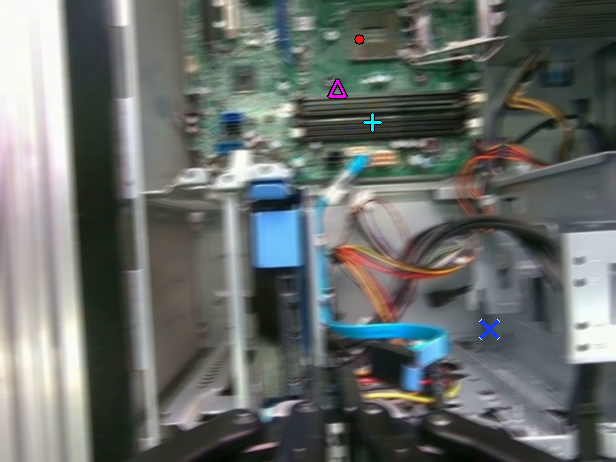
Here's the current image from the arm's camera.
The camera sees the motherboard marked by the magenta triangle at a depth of 315 mm.
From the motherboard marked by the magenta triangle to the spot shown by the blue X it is 244 mm.
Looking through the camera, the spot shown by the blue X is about 328 mm away.
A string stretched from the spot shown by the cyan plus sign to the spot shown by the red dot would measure 71 mm.
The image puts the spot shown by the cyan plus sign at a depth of 310 mm.
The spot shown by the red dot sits 314 mm from the camera.
